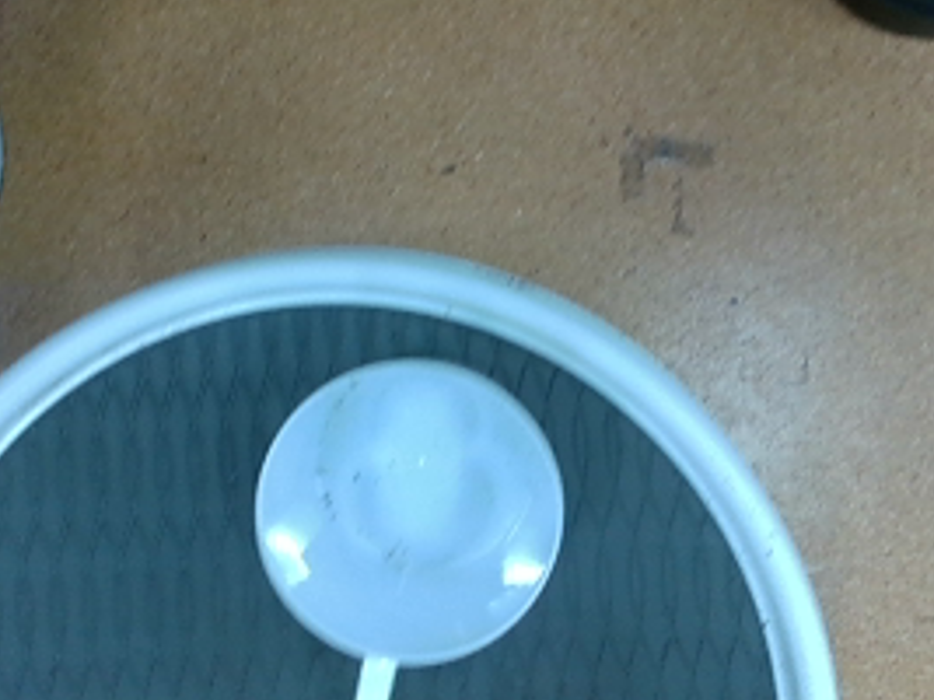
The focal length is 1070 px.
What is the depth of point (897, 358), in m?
0.510
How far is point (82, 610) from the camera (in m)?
0.334
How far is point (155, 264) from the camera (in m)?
0.516
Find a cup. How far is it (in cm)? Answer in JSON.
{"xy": [411, 498], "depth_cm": 32.3}
